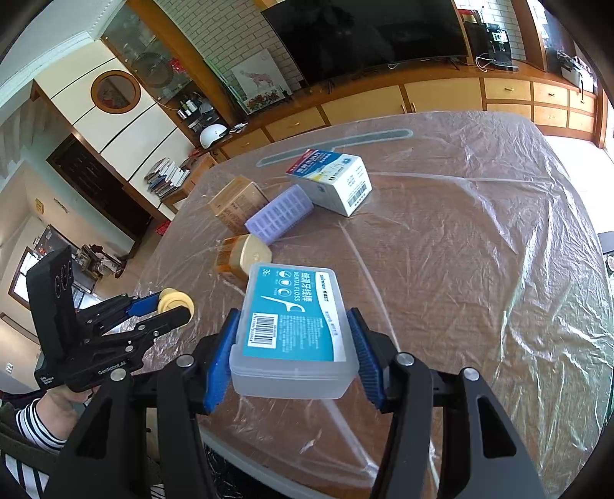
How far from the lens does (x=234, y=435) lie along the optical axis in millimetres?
157

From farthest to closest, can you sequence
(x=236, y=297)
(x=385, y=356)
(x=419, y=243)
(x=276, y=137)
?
(x=276, y=137) → (x=236, y=297) → (x=419, y=243) → (x=385, y=356)

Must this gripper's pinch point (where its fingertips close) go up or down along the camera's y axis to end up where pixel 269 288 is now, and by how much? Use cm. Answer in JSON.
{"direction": "up", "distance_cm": 2.1}

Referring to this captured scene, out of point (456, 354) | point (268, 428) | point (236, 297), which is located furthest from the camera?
point (236, 297)

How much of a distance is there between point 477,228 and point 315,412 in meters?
0.195

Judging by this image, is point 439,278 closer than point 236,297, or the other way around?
point 439,278

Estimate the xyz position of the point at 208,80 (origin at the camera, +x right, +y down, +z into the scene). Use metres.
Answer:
(-0.757, -1.546, 1.510)

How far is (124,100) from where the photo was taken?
1.337m

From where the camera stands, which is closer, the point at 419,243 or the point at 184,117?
the point at 419,243

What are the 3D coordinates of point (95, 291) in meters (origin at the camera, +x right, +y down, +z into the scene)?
(-3.720, 0.595, 3.202)

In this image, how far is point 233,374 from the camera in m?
0.086

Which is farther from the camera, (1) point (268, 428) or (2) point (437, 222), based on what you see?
(2) point (437, 222)

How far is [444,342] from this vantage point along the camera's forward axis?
13.0 centimetres

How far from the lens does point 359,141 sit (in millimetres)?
299

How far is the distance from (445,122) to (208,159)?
6.384 feet

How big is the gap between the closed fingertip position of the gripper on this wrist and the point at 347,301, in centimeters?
6.8

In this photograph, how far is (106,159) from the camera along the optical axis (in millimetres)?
1282

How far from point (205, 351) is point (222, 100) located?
223.0 centimetres

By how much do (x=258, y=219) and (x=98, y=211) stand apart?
3.494m

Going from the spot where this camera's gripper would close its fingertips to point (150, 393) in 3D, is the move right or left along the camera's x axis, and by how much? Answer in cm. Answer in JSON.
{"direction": "left", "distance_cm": 5.1}

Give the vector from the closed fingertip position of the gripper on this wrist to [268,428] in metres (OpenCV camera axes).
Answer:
(-0.023, 0.096, 0.021)

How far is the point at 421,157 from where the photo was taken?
0.228 m

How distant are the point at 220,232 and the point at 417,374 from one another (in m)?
0.318

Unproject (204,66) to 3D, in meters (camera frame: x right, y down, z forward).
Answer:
(-0.798, -1.683, 1.437)

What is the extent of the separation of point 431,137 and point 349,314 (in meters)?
0.265

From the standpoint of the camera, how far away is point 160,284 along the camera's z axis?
1.150ft

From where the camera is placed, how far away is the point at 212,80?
154.2cm
